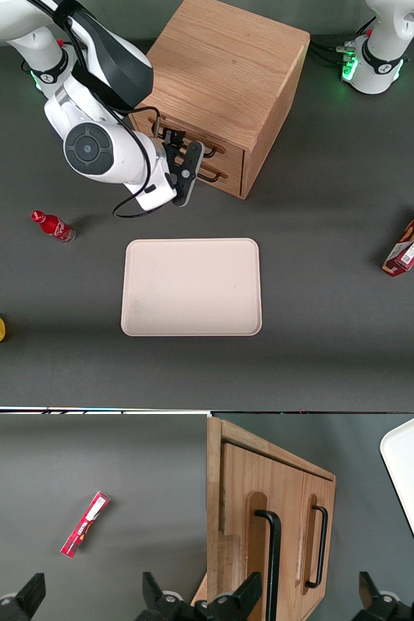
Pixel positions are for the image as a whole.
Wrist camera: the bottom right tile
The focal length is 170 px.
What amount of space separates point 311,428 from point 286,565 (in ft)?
1.236

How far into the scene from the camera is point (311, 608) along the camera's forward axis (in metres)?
0.403

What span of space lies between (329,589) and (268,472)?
38.5 centimetres

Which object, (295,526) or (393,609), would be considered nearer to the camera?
(393,609)

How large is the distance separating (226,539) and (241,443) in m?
0.099

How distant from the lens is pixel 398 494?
364 mm

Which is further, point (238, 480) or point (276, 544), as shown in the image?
point (276, 544)

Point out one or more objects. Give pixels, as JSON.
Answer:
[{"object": "bottom drawer", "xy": [319, 526]}]

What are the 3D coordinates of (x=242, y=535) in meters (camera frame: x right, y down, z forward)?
(-0.076, 0.020, 0.189)

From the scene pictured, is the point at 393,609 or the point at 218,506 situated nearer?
the point at 393,609

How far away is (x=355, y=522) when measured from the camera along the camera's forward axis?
423mm

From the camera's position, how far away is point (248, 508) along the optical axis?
0.621 ft

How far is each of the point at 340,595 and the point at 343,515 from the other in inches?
8.85

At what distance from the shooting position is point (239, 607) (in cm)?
10.8

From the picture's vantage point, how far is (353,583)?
438 millimetres

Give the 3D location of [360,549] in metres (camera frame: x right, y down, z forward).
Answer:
(0.129, 0.082, 0.421)

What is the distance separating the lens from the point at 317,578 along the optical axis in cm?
33.2

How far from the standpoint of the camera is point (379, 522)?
1.292ft
